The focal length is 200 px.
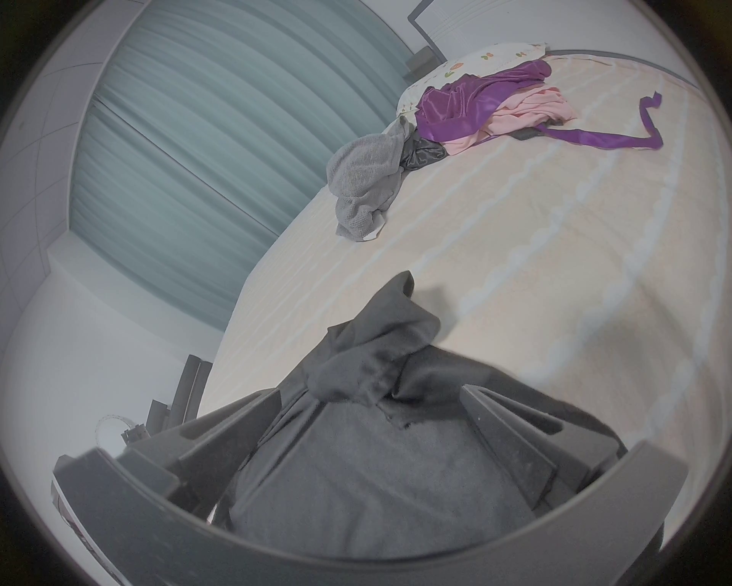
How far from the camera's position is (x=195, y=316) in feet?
6.48

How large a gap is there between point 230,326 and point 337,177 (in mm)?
958

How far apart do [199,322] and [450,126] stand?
2915 millimetres

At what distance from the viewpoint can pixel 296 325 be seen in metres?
0.36

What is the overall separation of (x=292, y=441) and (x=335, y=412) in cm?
8.6

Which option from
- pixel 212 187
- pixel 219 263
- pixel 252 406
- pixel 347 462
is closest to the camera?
pixel 252 406

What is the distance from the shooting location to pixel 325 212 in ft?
2.18

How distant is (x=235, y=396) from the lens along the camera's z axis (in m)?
0.41

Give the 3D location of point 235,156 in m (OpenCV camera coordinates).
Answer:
(-0.926, -0.972, 1.067)

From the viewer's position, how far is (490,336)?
0.429 feet

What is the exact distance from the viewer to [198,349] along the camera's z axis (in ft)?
6.13

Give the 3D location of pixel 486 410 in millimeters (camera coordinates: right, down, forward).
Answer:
(49, 48, 66)

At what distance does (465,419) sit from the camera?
0.368 ft

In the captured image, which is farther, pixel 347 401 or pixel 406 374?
pixel 347 401

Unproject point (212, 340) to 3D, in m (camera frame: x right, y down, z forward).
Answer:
(-1.919, 0.587, 2.074)

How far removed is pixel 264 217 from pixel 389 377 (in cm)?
166.0

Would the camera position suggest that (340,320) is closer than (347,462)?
No

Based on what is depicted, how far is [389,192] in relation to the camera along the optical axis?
354mm

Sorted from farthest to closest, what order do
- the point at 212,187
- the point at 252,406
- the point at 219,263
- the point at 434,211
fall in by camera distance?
1. the point at 219,263
2. the point at 212,187
3. the point at 434,211
4. the point at 252,406

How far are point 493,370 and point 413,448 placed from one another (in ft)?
0.27

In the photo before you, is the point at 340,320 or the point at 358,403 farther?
the point at 340,320

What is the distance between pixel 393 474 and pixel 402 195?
39.1cm

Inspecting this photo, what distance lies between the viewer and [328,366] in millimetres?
172
